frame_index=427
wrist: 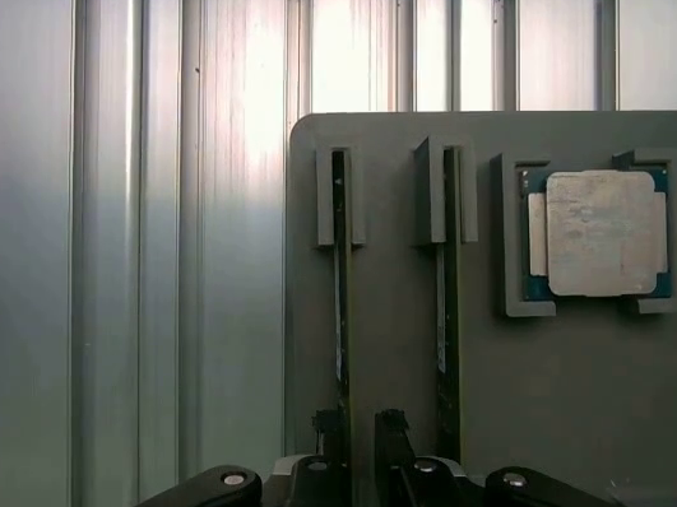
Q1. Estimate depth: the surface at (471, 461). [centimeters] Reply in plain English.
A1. The depth of the surface at (471, 461) is 18.2 cm.

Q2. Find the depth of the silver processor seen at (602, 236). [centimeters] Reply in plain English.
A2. The silver processor seen at (602, 236) has a depth from the camera of 17.4 cm.

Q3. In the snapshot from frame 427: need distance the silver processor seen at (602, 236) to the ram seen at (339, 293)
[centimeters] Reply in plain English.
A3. The 3D distance between the silver processor seen at (602, 236) and the ram seen at (339, 293) comes to 9.2 cm.

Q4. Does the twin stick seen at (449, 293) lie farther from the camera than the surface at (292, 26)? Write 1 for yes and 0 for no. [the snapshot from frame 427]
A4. 0

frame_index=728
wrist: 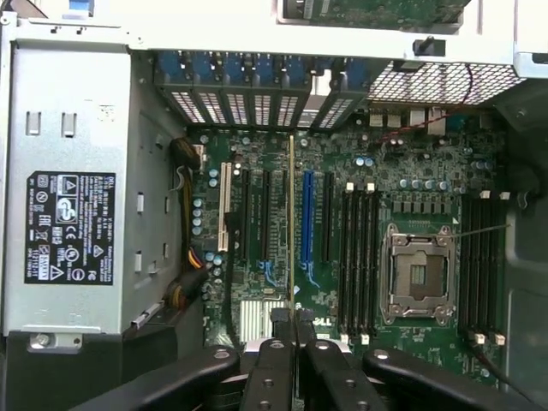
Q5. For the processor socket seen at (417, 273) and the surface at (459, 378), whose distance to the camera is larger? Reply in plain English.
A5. Looking at the processor socket seen at (417, 273) and the surface at (459, 378), the one further back is the processor socket seen at (417, 273).

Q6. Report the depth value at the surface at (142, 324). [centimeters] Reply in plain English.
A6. The range from the camera to the surface at (142, 324) is 22.0 cm.

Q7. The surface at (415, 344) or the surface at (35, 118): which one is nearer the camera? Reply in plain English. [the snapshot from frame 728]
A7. From the camera's viewpoint, the closer of the surface at (415, 344) and the surface at (35, 118) is the surface at (35, 118).

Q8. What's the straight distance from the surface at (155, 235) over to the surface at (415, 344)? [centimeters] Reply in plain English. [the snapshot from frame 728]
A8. The vector from the surface at (155, 235) to the surface at (415, 344) has a length of 27.9 cm.

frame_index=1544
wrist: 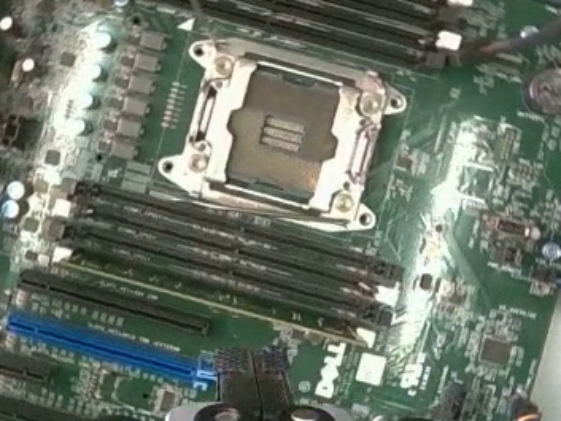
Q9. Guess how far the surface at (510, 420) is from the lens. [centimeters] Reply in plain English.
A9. From where the picture was taken, the surface at (510, 420) is about 31.0 cm away.

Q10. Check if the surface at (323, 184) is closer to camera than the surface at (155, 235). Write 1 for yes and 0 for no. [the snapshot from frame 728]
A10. 0

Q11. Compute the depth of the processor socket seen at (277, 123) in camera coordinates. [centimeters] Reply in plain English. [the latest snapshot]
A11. Relative to the camera, the processor socket seen at (277, 123) sits at a depth of 29.1 cm.

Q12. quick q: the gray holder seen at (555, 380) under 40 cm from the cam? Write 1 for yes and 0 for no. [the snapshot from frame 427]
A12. 1

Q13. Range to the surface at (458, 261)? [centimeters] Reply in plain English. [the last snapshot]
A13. The surface at (458, 261) is at a depth of 30.5 cm.

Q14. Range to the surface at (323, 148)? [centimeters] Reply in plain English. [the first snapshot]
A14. The estimated depth of the surface at (323, 148) from the camera is 16.7 cm.

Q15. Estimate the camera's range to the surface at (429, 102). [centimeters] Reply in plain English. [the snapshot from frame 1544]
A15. The surface at (429, 102) sits 29.9 cm from the camera.

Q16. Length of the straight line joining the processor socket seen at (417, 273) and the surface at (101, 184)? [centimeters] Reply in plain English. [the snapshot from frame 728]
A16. The 3D distance between the processor socket seen at (417, 273) and the surface at (101, 184) comes to 29.9 cm.

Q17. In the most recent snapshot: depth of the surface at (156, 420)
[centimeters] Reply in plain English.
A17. Along the camera's viewing axis, the surface at (156, 420) is 29.8 cm out.

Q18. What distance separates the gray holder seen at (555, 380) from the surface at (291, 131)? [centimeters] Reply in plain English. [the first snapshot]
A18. Going straight from the gray holder seen at (555, 380) to the surface at (291, 131) covers 13.3 cm.

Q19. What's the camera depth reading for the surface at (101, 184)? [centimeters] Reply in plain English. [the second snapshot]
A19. The image puts the surface at (101, 184) at a depth of 19.3 cm.

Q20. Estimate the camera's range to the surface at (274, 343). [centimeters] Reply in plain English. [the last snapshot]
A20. The depth at the surface at (274, 343) is 30.1 cm.

